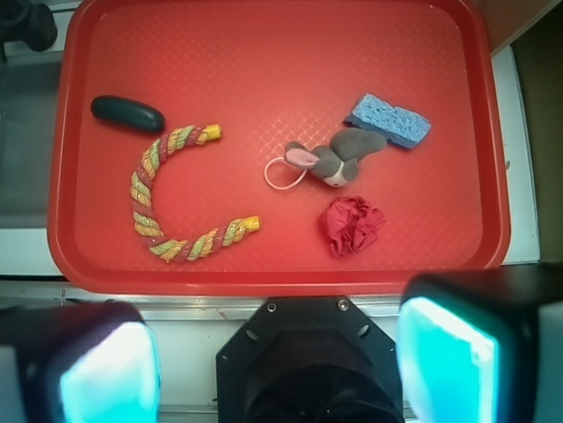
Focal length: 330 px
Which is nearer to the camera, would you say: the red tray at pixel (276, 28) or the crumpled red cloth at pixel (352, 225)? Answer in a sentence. When the red tray at pixel (276, 28) and the crumpled red cloth at pixel (352, 225) are compared by distance to the camera, the closer is the crumpled red cloth.
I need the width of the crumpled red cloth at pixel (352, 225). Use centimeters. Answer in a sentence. Measured across, the crumpled red cloth at pixel (352, 225) comes to 4.7 cm.
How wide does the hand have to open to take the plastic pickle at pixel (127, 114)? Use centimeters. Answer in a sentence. In reality, the plastic pickle at pixel (127, 114) is 2.4 cm wide.
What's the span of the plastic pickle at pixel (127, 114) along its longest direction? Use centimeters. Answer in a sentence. The longest visible dimension of the plastic pickle at pixel (127, 114) is 7.1 cm.
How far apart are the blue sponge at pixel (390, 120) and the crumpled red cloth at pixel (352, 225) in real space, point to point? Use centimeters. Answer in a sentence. The segment joining the blue sponge at pixel (390, 120) and the crumpled red cloth at pixel (352, 225) has a length of 9.9 cm.
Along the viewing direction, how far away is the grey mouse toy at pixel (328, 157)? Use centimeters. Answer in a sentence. Seen from the camera, the grey mouse toy at pixel (328, 157) lies at a depth of 25.6 cm.
